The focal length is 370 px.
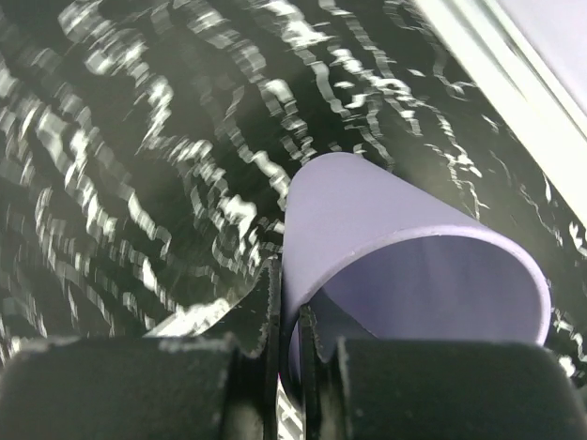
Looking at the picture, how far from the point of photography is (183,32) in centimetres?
37.5

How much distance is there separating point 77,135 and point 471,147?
40.9 centimetres

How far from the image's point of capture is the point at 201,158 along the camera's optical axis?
38.3cm

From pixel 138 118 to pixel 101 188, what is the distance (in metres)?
0.086

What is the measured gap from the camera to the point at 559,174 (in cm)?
34.5

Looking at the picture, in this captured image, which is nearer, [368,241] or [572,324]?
[368,241]

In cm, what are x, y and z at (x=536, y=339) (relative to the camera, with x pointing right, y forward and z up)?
(7.8, 11.5, -3.8)

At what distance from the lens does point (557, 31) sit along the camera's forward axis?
33.0cm

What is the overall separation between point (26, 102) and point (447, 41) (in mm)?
443

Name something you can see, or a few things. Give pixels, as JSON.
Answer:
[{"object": "lavender tumbler", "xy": [405, 250]}]

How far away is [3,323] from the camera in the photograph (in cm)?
42.6

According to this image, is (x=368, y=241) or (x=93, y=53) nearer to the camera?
(x=368, y=241)

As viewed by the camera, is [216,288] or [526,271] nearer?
[526,271]

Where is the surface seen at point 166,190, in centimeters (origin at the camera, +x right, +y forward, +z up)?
(-13.4, 39.0, 3.1)

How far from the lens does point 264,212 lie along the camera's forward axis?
1.247ft

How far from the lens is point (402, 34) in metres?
0.351

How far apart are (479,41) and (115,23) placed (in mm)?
363

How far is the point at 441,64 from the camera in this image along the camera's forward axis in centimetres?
34.9
